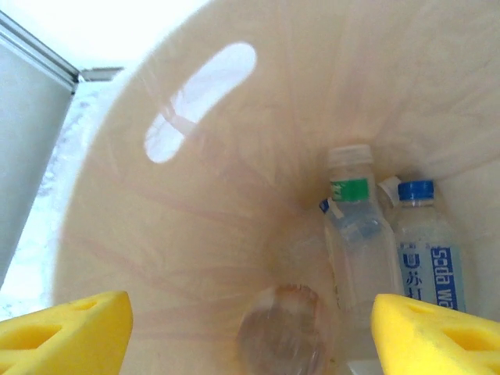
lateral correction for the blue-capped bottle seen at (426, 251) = right
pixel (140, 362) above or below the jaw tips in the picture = below
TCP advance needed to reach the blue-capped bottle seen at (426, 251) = 16.7 centimeters
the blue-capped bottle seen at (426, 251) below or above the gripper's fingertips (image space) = above
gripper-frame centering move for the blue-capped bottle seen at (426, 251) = 16.2 centimeters right; 9.9 centimeters down
